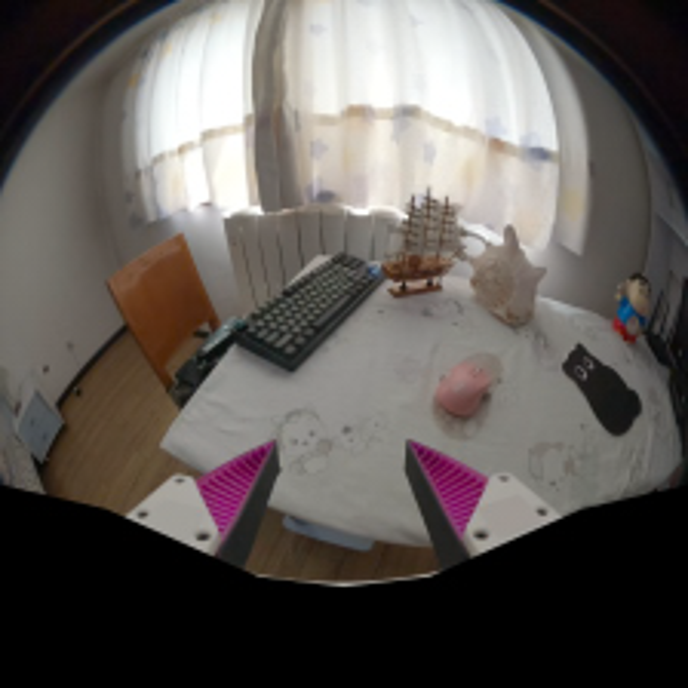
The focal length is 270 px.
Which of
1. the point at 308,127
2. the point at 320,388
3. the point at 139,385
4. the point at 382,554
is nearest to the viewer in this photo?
the point at 320,388

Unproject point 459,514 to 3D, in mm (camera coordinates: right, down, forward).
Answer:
(42, 62, 76)

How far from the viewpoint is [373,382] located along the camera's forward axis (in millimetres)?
392

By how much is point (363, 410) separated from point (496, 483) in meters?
0.270

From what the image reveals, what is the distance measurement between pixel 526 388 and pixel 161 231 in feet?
5.560

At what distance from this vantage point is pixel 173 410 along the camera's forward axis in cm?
127.2

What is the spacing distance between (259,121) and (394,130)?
0.397 metres

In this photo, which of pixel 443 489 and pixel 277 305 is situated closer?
pixel 443 489

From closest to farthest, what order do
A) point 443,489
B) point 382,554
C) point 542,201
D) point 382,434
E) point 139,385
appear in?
point 443,489 → point 382,434 → point 542,201 → point 382,554 → point 139,385

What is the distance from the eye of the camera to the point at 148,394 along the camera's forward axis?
1.338 metres

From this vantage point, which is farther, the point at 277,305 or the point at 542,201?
the point at 542,201

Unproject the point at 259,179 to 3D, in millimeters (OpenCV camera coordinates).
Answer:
(-261, -502, 686)

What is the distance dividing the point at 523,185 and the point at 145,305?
3.884 feet

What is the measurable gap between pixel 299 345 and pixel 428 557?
1.006m

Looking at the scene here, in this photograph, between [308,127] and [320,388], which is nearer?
[320,388]

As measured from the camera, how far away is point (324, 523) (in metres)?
0.243

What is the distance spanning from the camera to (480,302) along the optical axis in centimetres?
56.1

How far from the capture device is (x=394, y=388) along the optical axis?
382mm

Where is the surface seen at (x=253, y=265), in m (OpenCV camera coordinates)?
(-0.373, -0.317, 1.029)

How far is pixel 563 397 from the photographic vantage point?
13.54 inches

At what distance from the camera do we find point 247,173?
29.38 inches

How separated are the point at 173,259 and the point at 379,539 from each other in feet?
3.098

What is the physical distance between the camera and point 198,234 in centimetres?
111.6
